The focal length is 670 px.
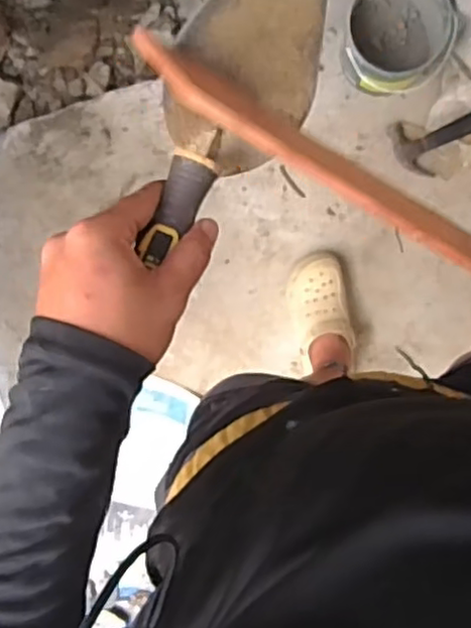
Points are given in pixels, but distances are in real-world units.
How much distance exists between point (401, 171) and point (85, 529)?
3.605 feet

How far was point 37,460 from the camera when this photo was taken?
0.33 meters

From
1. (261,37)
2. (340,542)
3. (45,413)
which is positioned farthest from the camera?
(261,37)

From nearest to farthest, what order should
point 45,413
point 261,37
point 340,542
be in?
point 340,542
point 45,413
point 261,37

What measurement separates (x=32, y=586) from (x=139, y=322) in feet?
0.46

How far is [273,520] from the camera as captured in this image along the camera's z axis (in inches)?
13.14

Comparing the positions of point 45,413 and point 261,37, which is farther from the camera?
point 261,37

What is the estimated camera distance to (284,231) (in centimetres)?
132.8

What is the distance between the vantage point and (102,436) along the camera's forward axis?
345 millimetres

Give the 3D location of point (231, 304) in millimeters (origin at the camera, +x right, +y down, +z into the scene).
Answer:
(-7, -22, 1430)

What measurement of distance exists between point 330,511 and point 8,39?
4.408 feet

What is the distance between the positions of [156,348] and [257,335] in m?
1.05

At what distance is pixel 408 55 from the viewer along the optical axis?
1.24 meters

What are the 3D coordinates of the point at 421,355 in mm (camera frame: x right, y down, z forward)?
(370, 80, 1317)

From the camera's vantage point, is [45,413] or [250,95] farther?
[250,95]

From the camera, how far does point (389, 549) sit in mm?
280

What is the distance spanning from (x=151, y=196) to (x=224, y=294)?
104.0 cm

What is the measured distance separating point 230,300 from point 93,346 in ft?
3.58

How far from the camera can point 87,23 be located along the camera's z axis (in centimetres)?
135.6

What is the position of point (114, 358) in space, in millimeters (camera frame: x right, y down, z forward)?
(-61, 22, 343)

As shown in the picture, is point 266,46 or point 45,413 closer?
point 45,413

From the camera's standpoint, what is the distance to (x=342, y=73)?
129.0cm

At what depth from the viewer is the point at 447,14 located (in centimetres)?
107.2
